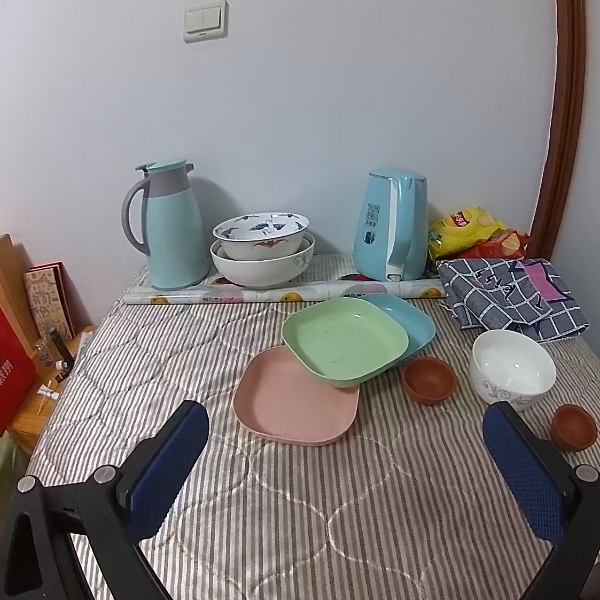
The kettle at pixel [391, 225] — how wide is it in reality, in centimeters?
13.3 cm wide.

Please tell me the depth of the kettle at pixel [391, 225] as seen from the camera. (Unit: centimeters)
I'd estimate 54.5 cm.

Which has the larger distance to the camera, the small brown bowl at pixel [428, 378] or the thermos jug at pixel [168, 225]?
The thermos jug is the more distant one.

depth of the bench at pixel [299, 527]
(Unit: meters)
Approximately 0.259 m.

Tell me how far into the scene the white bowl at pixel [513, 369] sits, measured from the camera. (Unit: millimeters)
Somewhere near 408 mm.

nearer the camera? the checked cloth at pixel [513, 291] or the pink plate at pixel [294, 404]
It's the pink plate.

